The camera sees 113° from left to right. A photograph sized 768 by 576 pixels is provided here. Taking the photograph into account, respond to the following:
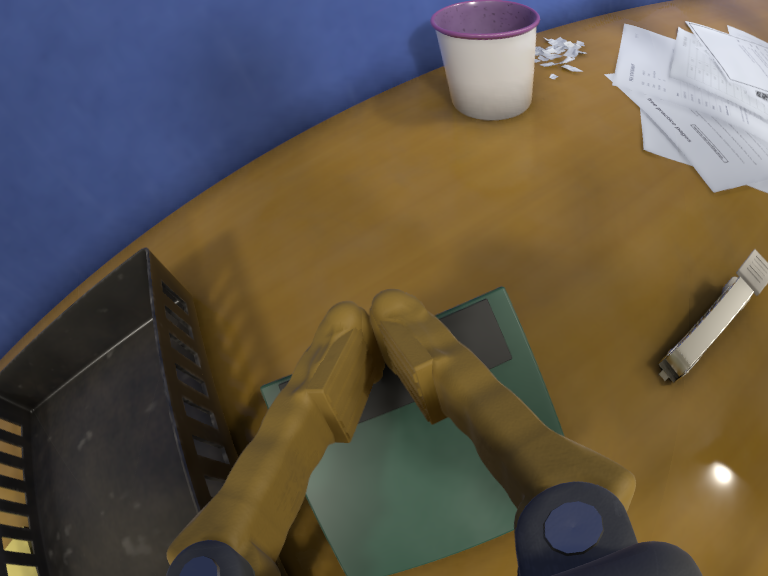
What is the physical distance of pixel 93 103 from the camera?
0.25 meters

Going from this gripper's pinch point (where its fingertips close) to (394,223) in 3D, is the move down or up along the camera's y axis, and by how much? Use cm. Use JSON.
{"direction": "up", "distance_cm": 6.2}

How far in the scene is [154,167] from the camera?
1.074ft

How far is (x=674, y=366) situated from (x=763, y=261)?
9.6 cm

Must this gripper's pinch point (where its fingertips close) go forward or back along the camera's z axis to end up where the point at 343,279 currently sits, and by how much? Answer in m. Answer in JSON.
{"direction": "forward", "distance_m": 0.136}

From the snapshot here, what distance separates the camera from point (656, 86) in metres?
0.31

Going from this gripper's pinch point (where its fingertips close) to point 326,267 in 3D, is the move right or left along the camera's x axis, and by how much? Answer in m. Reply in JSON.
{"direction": "left", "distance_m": 0.039}

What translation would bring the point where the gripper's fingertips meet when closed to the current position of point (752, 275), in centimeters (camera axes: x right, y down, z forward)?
(22.8, -2.2, 2.7)

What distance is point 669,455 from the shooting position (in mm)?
161

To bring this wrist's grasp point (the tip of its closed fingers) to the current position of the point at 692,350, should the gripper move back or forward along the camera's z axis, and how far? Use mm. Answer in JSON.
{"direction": "forward", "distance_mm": 34}

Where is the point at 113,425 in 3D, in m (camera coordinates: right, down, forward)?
(-0.218, 0.111, 0.247)

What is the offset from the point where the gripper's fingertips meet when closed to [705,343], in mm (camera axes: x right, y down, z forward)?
(185, 17, 32)

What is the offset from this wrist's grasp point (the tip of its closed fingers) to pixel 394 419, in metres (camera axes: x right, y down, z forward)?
(0.007, 0.037, 0.010)

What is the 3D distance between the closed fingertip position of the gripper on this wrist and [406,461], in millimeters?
55

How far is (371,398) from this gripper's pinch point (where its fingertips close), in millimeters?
30

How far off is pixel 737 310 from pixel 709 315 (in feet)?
0.07

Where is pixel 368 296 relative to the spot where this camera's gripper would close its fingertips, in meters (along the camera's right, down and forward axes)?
(-0.008, -0.009, 0.124)

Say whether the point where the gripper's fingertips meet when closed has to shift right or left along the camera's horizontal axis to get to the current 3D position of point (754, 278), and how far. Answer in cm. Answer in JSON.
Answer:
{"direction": "right", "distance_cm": 22.9}

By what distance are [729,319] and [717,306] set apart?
0.01 m

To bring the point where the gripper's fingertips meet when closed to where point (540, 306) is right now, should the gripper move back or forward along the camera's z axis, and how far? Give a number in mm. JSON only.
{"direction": "forward", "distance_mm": 92}
